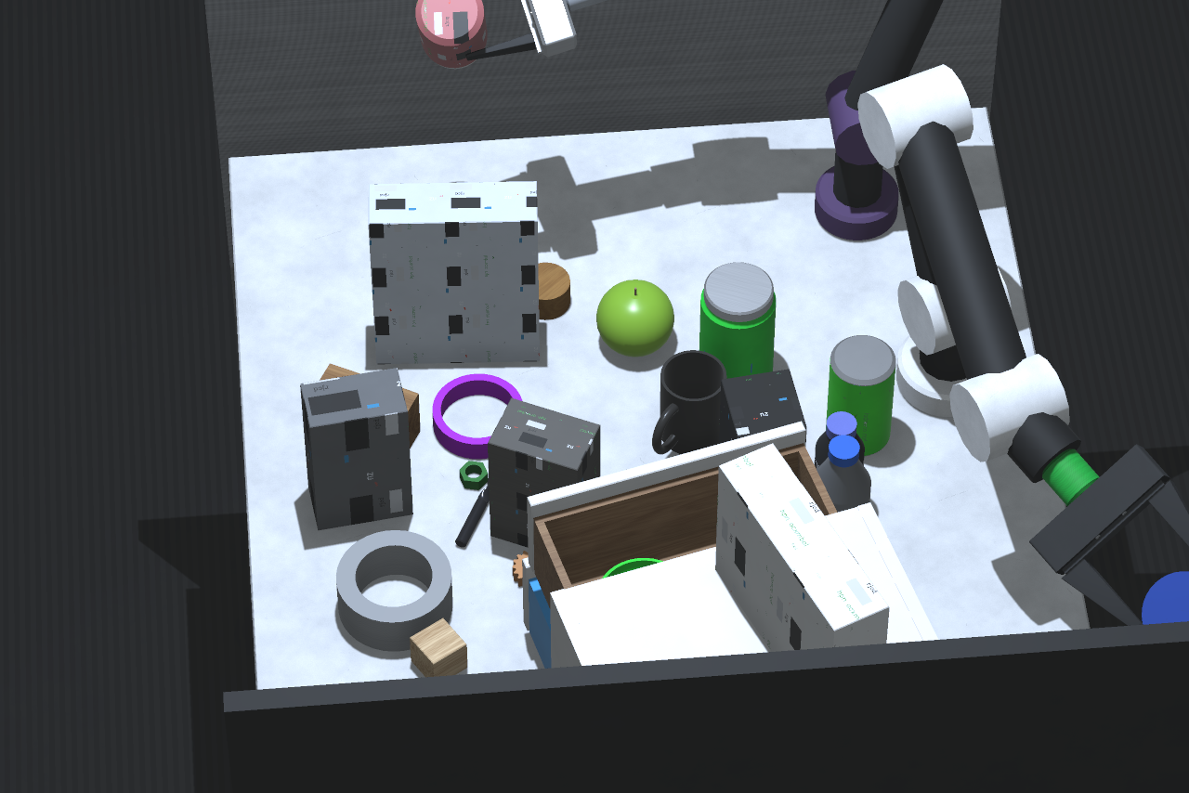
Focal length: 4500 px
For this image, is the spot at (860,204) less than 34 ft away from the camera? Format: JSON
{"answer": true}

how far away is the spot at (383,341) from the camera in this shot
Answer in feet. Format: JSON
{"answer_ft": 15.2}

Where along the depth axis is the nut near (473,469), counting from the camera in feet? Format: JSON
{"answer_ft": 15.0}

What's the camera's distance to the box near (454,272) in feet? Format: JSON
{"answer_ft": 14.9}

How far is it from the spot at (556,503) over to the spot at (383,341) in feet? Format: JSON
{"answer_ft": 1.5}

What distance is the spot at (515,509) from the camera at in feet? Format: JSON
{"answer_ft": 14.7}

